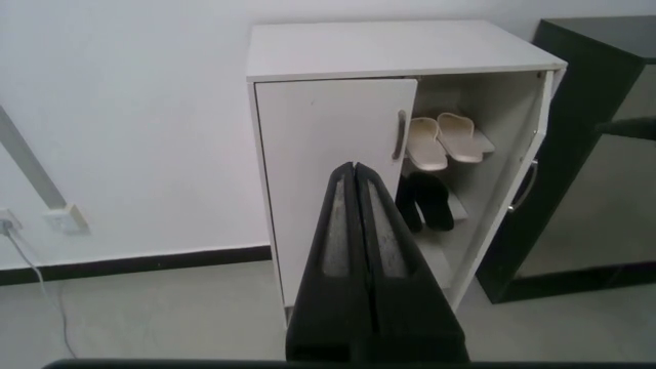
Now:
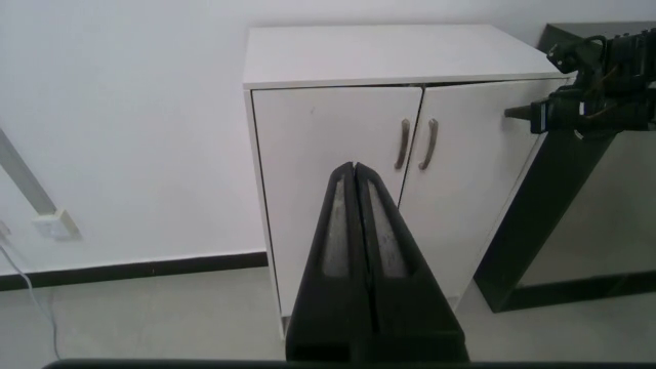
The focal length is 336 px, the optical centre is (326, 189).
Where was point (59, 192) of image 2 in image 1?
[69, 186]
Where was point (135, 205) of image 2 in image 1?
[142, 199]
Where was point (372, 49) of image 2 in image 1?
[370, 44]
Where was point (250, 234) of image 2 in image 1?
[253, 228]
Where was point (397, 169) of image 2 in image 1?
[394, 159]
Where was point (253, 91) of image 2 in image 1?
[256, 84]
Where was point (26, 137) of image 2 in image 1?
[37, 133]
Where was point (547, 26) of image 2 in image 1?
[541, 21]
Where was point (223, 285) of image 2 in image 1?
[228, 278]
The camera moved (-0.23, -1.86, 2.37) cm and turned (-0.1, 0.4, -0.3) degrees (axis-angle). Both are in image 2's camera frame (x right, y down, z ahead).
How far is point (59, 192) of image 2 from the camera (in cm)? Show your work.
Same point in image 1: (69, 186)
Lens distortion: small
With the camera's turn undone = (69, 186) rotated by (0.1, -0.4, 0.3) degrees = (65, 184)
Parallax in y = 184 - 192 = -8 px, too small to triangulate
Estimated depth ≈ 85.9 cm
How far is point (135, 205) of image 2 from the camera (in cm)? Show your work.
Same point in image 1: (142, 199)
Lens distortion: small
With the camera's turn undone = (142, 199) rotated by (0.1, -0.4, 0.3) degrees = (139, 197)
Parallax in y = 197 - 205 = -8 px, too small to triangulate
Estimated depth ≈ 91.8 cm
